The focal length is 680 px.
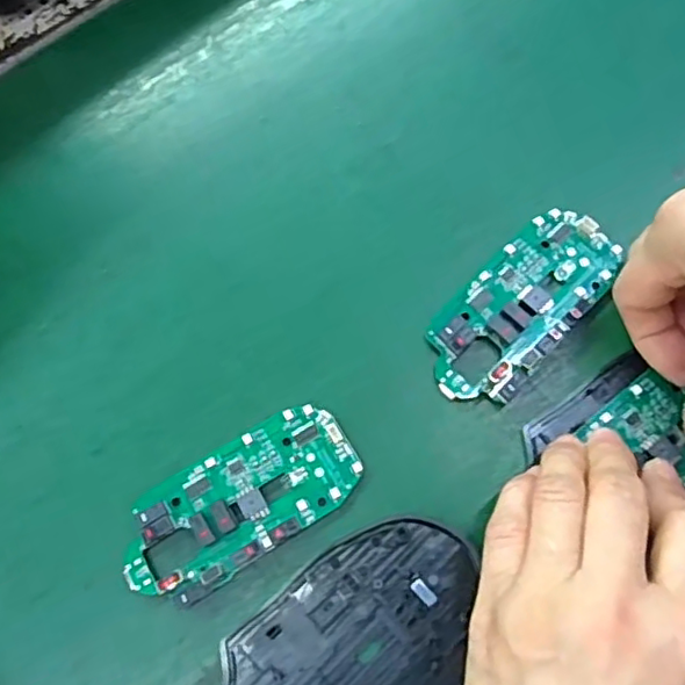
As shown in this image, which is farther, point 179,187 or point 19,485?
point 179,187

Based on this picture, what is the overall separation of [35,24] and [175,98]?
84 mm

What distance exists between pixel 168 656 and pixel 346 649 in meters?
0.07

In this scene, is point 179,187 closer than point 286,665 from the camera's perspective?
No

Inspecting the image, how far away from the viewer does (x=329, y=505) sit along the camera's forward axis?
0.885 ft

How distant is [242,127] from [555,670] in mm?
261

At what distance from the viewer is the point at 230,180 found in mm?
320

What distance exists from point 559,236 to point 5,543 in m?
0.27

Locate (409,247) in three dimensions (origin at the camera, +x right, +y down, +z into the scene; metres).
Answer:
(0.031, -0.044, 0.314)

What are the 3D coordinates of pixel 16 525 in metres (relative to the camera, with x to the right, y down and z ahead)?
(-0.135, 0.076, 0.283)

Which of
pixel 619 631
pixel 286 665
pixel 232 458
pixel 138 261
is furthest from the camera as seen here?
pixel 138 261

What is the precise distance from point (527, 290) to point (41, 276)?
0.22 meters

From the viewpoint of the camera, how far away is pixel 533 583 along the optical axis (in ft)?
0.68

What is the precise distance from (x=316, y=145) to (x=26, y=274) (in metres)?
0.15

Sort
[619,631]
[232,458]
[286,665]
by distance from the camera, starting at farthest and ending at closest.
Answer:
[232,458] > [286,665] > [619,631]

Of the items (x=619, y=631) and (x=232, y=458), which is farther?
(x=232, y=458)

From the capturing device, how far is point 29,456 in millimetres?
291

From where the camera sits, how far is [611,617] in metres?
0.19

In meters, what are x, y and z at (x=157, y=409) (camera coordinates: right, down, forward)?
(-0.080, 0.029, 0.296)

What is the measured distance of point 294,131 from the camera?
32.4 cm

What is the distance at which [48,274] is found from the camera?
315 millimetres

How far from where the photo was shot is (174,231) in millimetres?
313

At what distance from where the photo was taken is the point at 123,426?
0.960 feet
